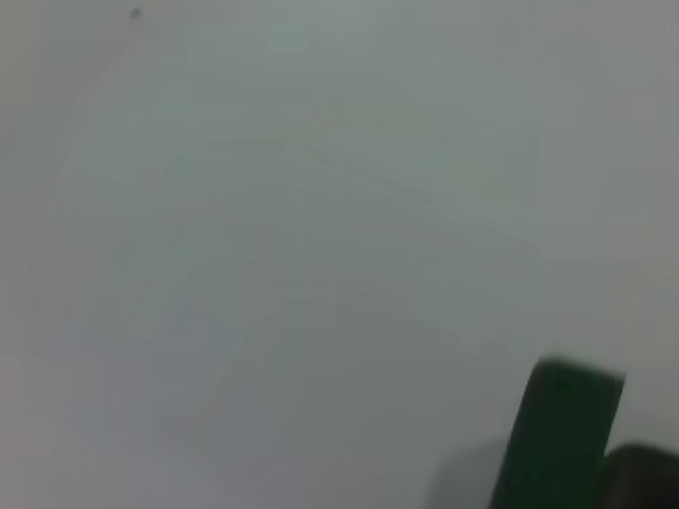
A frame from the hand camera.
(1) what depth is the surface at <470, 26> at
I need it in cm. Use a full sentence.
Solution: Along the camera's viewing axis, the surface at <470, 26> is 32.5 centimetres out.
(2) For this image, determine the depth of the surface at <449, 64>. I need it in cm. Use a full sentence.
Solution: The depth of the surface at <449, 64> is 32.2 centimetres.
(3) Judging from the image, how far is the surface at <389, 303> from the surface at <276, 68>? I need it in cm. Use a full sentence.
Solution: The vector from the surface at <389, 303> to the surface at <276, 68> has a length of 8.5 centimetres.
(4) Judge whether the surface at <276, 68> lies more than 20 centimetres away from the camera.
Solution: yep
